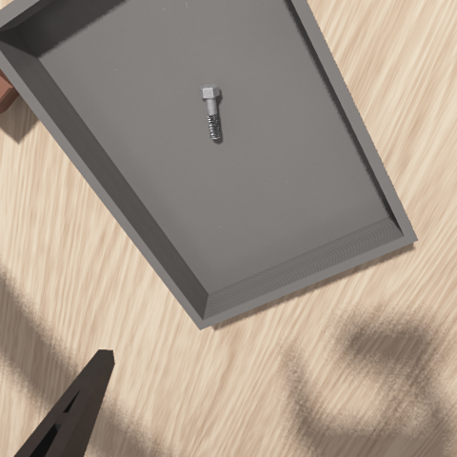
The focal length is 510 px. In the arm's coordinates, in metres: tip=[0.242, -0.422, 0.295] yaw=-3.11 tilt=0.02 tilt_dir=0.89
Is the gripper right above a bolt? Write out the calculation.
Bolt: pixel (211, 108)
Going straight down, the gripper lands at: (285, 94)
Gap right in the image ≈ -0.051 m
Gap up in the image ≈ -0.009 m
Image right, in the arm's axes = (cos(yaw), sin(yaw)) = (cos(-3.11), sin(-3.11)) = (-1.000, -0.032)
Image up, in the arm's axes = (-sin(yaw), cos(yaw)) = (0.032, -1.000)
Move = gap right × image right + gap up × image up = -0.051 × (-1.000, -0.032) + (-0.009) × (0.032, -1.000) = (0.051, 0.011) m
New position = tip + move = (0.242, -0.422) + (0.051, 0.011) = (0.293, -0.411) m
Distance to move = √(0.051² + 0.011²) = 0.052 m
Lined up (within 0.02 m)? 0.052 ≥ 0.02, so no
